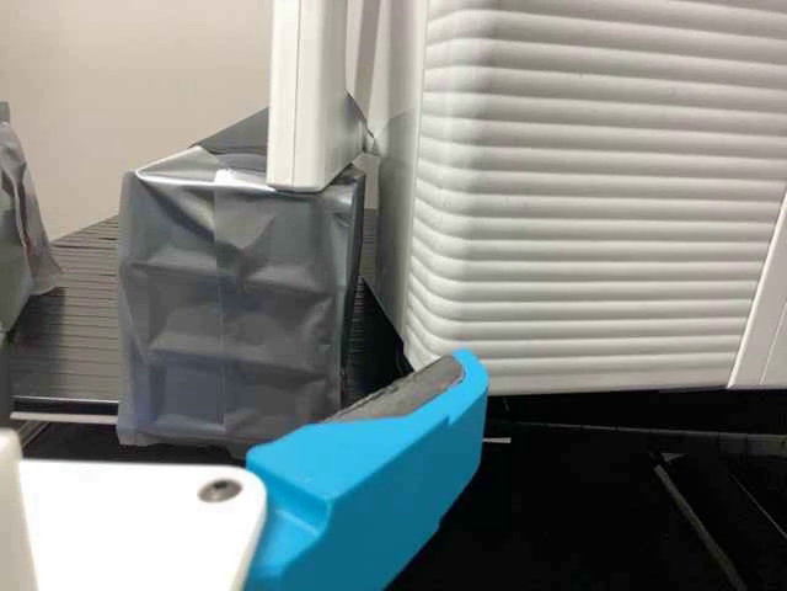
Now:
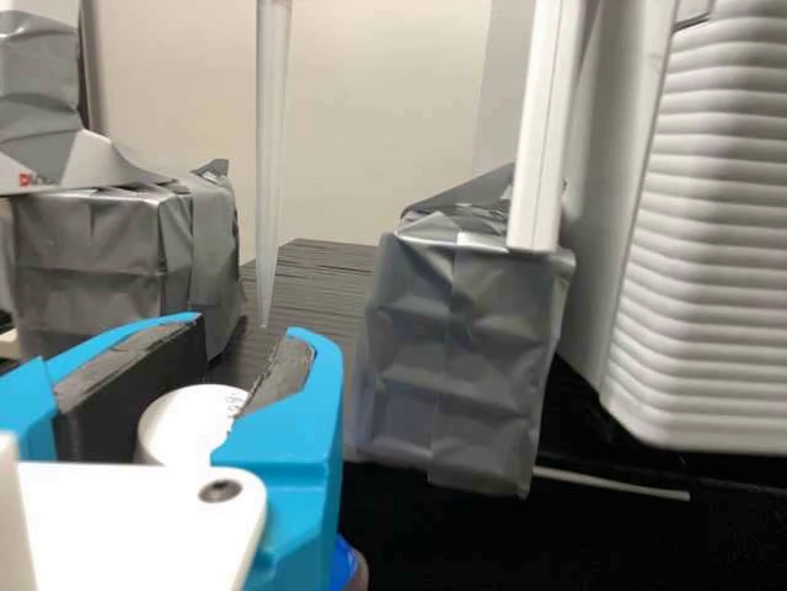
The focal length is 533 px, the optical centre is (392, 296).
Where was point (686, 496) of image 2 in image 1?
[509, 440]
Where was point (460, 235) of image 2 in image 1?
[219, 173]
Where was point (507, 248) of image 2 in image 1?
[270, 185]
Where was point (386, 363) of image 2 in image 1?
[155, 331]
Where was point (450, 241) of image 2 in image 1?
[207, 181]
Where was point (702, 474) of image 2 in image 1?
[524, 418]
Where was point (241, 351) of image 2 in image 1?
[38, 328]
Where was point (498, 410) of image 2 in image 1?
[292, 373]
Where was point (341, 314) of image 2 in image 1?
hidden
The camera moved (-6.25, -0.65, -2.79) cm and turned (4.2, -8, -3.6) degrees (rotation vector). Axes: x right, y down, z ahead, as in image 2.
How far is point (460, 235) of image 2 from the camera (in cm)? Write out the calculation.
In image 1: (219, 173)
Lens distortion: small
Without the rotation = (219, 173) rotated by (-4.2, 8, 3.6) degrees = (306, 209)
Shift in x = 306 − 460 = -154 px
Pixels from centre = 306 − 392 = -86 px
Depth = (focal length × move right − pixels from centre × move ahead) ÷ shift = (533 × (-6.25) − (-86) × (-2.79)) ÷ (-154) = (-3331.25 − 239.94) ÷ (-154) = -3571.19 ÷ (-154) = 23.2 cm
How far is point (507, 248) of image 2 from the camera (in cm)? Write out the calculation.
In image 1: (270, 185)
Lens distortion: small
Without the rotation = (270, 185) rotated by (-4.2, 8, 3.6) degrees = (353, 222)
Shift in x = 353 − 507 = -154 px
Pixels from centre = 353 − 392 = -39 px
Depth = (focal length × move right − pixels from centre × move ahead) ÷ shift = (533 × (-6.25) − (-39) × (-2.79)) ÷ (-154) = (-3331.25 − 108.81) ÷ (-154) = -3440.06 ÷ (-154) = 22.3 cm
